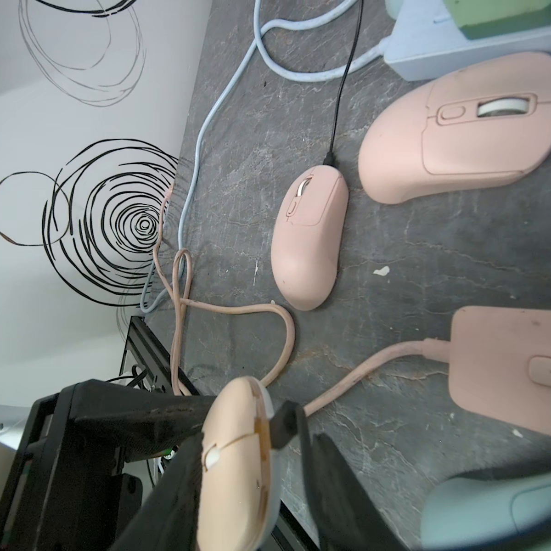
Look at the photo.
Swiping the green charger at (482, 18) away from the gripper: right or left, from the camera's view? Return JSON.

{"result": "right"}

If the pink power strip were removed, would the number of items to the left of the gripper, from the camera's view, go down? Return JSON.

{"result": "no"}

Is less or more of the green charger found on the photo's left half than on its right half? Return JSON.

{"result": "less"}

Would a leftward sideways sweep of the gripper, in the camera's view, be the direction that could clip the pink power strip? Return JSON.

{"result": "no"}

